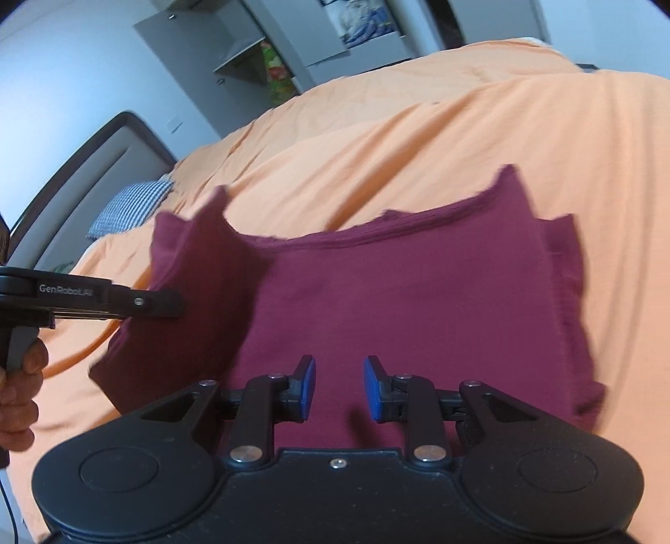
sensor-to-point column 322, row 39 distance:
1.9 m
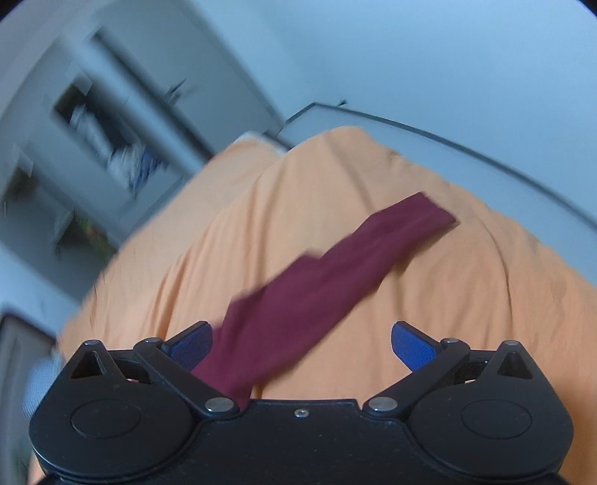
sensor-to-point column 403, row 188 distance:
0.5 m
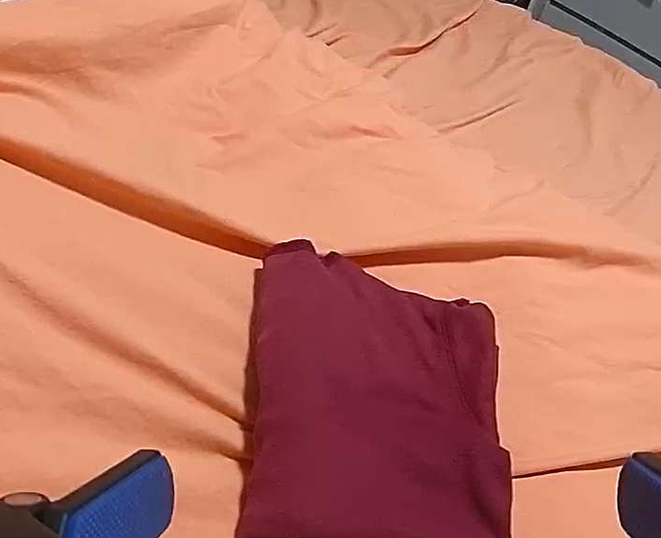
sensor-to-point column 273, row 476 distance:
0.5 m
